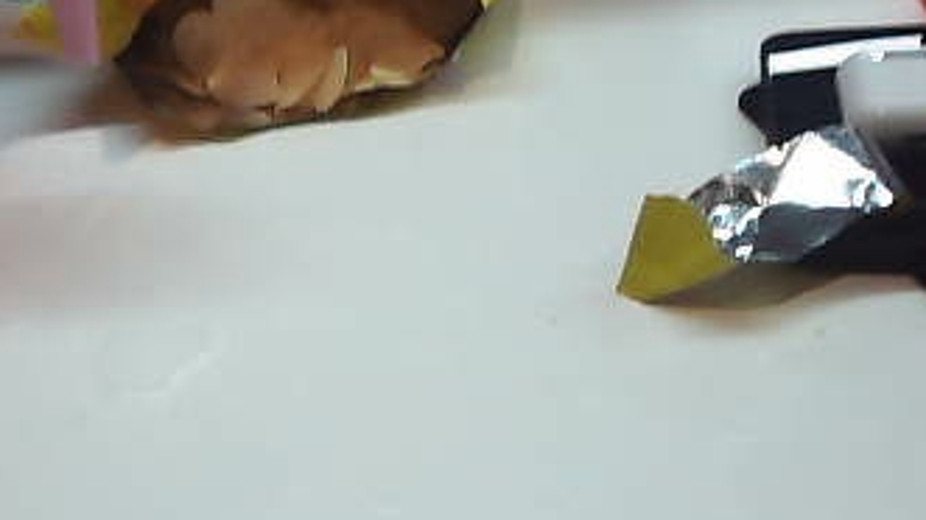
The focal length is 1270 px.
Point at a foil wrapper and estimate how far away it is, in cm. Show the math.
Location: (795, 194)
Edges: (623, 270), (879, 164)
Span in the image = sqrt((879 - 623)**2 + (270 - 164)**2) = 277 px
Real span ~ 8.5 cm
Distance from the camera = focal length * real span / span in the image = 1270 * 8.5 / 277 = 39.0 cm
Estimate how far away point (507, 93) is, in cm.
55.1
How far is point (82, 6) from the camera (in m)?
0.487
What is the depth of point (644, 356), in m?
0.380
